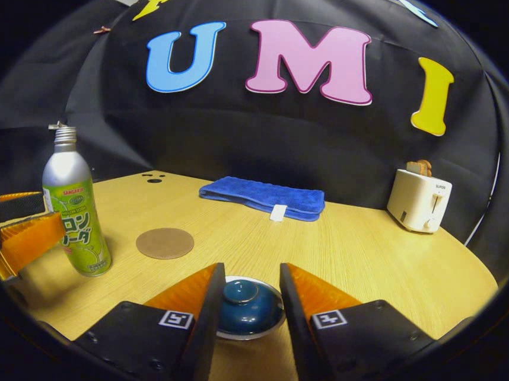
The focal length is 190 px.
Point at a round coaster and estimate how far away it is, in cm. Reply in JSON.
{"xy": [165, 242], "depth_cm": 27.4}
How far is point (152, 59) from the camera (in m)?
0.513
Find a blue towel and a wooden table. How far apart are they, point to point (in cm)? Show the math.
Blue towel: at (263, 195), depth ~ 54.7 cm
Wooden table: at (358, 262), depth ~ 26.5 cm
Gap in the image plane ~ 18.9 cm
Depth gap = 54.7 - 26.5 = 28.2 cm
Straight-line distance = sqrt(gap in the image plane**2 + depth gap**2) = sqrt(18.9**2 + 28.2**2) = 33.9 cm
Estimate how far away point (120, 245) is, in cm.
23.7
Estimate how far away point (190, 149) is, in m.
0.671
